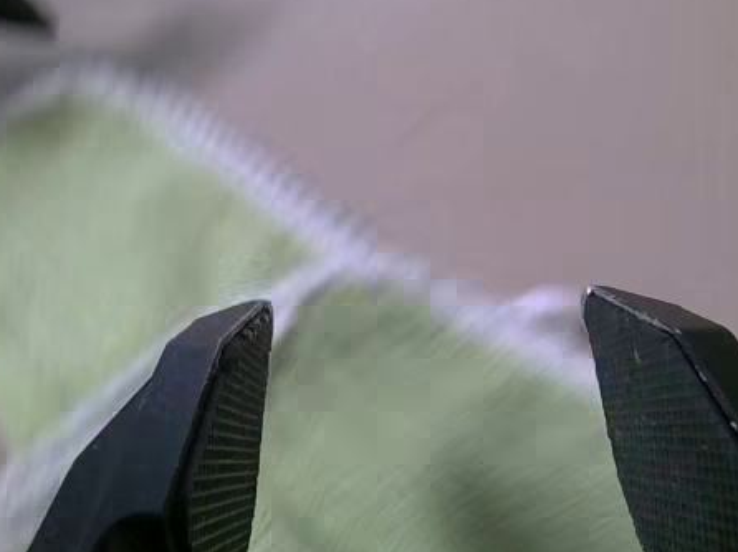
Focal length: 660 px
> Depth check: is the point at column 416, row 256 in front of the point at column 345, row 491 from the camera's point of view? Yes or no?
No.
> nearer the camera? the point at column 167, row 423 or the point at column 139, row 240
It's the point at column 167, row 423.
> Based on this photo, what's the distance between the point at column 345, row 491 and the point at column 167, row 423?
Around 91 millimeters.
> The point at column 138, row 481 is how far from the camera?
Approximately 61 millimeters.
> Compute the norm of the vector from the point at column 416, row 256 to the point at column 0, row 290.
About 144 millimeters apart.
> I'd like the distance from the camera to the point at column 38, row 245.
Roughly 233 millimeters.
